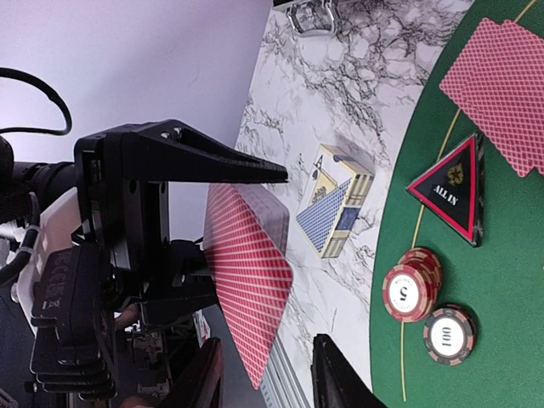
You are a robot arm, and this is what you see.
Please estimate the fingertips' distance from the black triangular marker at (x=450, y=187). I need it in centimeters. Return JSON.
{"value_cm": 14.3}

